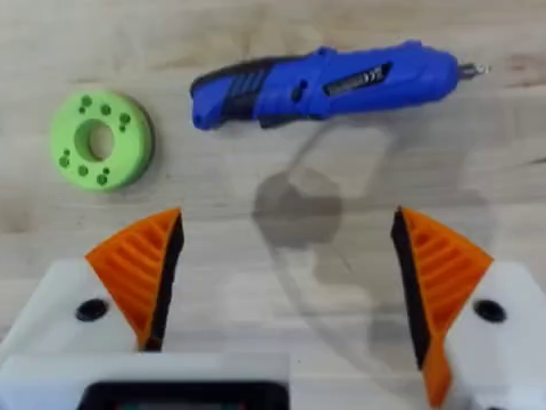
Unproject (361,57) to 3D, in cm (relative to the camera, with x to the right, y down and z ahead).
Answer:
(6.1, -10.2, 28.4)

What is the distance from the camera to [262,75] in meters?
0.31

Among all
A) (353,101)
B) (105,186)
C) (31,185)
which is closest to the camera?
(353,101)

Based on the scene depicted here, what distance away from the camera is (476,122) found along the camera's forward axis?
0.33 m

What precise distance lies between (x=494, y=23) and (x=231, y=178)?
24.2 centimetres

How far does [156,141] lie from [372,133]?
7.40 inches

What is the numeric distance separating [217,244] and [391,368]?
185 mm

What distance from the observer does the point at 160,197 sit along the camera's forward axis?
1.234 feet

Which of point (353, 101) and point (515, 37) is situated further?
point (515, 37)

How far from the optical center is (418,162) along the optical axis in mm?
335

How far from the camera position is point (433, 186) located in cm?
33.5

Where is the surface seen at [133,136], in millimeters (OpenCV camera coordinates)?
(-117, -58, 353)

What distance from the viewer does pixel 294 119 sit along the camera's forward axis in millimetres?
311

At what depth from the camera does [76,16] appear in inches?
14.68

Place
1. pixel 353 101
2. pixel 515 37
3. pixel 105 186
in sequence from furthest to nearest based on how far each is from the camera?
pixel 105 186 → pixel 515 37 → pixel 353 101

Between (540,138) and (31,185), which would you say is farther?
(31,185)

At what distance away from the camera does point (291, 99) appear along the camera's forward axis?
0.979 feet

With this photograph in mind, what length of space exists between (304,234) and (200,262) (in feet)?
0.32

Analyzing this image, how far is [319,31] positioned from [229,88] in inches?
3.63

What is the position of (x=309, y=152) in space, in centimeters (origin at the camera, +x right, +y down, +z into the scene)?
(3.1, -4.5, 34.9)

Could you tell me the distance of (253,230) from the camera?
0.36 metres

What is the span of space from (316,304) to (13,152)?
0.32 metres
